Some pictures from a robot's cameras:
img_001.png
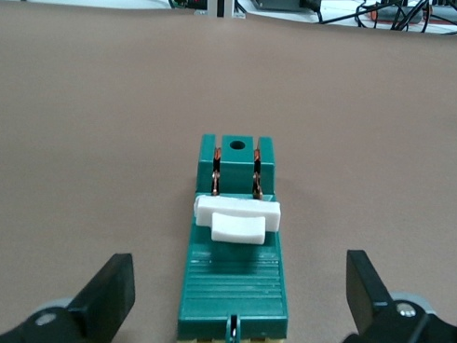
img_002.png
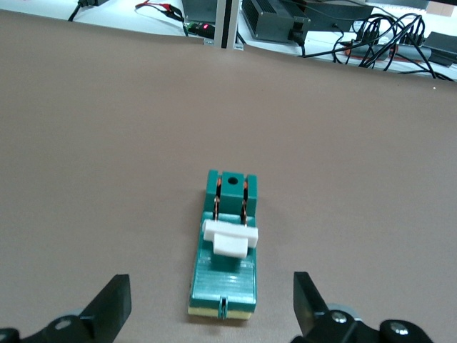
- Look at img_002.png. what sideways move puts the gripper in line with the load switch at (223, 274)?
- Right: 0.5 cm
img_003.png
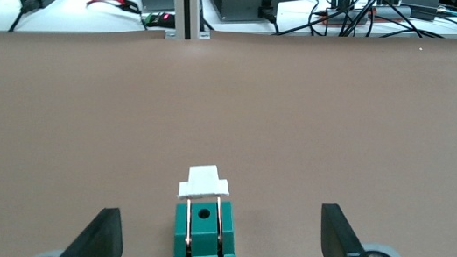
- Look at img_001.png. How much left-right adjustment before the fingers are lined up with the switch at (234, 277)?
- Left: 0.2 cm
